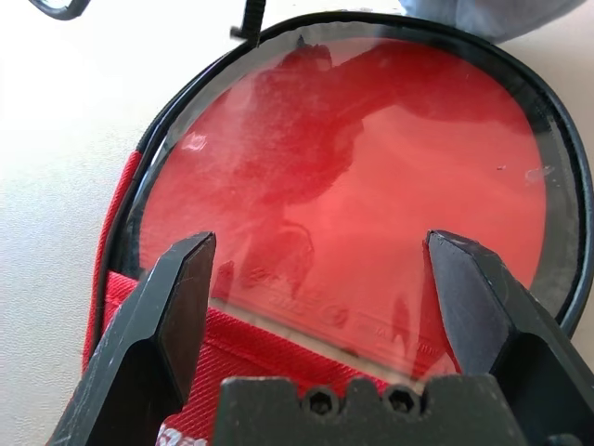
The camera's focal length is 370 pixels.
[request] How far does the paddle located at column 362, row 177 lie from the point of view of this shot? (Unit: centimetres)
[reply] Approximately 15.5 cm.
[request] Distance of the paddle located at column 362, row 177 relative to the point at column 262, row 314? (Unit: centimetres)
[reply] Estimated: 7.0 cm.
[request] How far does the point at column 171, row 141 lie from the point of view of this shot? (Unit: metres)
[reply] Roughly 0.162 m.
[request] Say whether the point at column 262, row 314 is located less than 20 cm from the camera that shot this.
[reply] yep
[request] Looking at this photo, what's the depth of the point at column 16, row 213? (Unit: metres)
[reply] Close to 0.174 m.
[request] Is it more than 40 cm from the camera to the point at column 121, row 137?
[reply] nope
